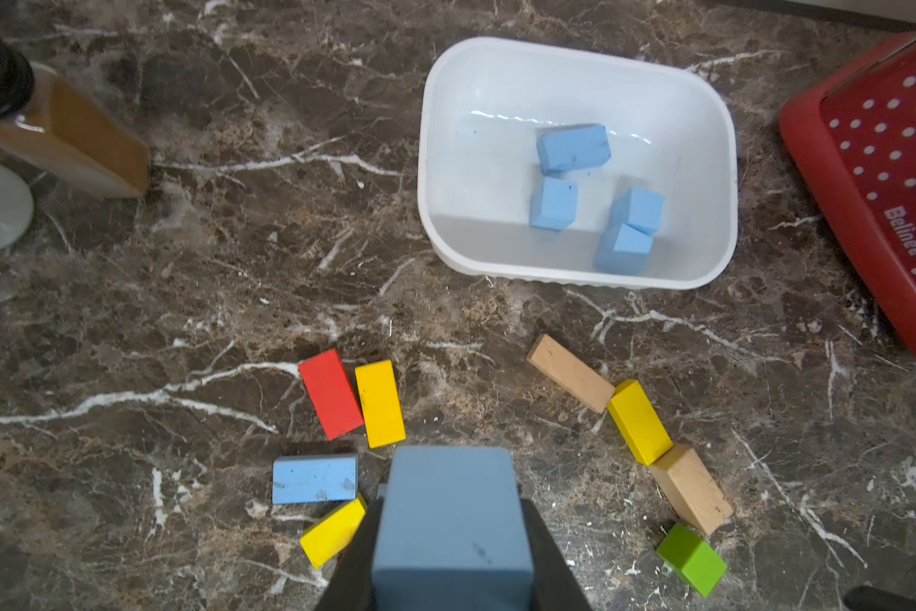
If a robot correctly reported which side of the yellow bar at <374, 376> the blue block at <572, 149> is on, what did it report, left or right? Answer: right
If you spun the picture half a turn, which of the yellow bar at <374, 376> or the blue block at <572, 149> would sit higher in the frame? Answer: the yellow bar
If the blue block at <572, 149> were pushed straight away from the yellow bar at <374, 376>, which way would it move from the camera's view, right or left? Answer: right
